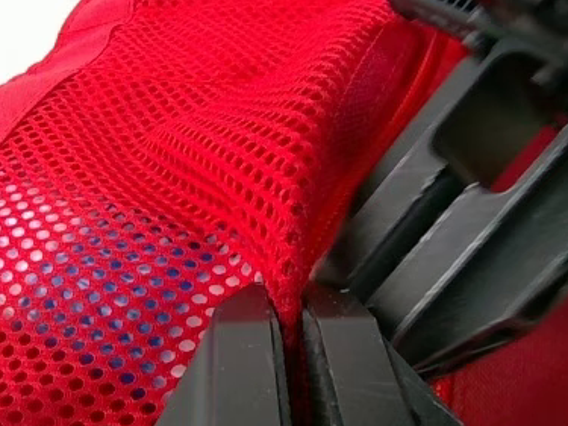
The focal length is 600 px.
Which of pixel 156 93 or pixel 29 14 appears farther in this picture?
pixel 29 14

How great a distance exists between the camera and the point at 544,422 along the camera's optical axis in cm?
12.6

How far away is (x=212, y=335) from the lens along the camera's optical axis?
0.073 metres

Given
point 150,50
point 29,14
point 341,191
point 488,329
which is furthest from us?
point 29,14

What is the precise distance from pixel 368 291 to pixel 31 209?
81 millimetres

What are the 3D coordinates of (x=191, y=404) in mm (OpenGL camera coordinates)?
(-10, -21, -64)

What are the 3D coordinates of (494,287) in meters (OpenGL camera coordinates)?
(0.033, -0.012, -0.095)

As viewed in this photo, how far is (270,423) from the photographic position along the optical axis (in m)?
0.061

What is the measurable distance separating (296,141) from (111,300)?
4.9 centimetres

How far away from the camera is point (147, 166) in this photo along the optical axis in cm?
13.8

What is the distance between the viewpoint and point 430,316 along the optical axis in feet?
0.320

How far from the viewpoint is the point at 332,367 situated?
0.068 meters

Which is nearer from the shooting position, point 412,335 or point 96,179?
point 412,335

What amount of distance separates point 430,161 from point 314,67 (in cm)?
4.1

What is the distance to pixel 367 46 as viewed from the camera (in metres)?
0.146

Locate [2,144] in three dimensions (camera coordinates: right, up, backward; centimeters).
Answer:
(-7.5, 1.8, -15.3)

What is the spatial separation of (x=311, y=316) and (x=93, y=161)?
0.084 metres

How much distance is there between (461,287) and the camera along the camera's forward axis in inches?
3.82

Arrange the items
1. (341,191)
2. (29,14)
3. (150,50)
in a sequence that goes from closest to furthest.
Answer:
(341,191) → (150,50) → (29,14)

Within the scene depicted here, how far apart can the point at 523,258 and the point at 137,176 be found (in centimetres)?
8.4

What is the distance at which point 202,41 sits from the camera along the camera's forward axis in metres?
0.175

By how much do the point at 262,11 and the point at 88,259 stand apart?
0.316ft
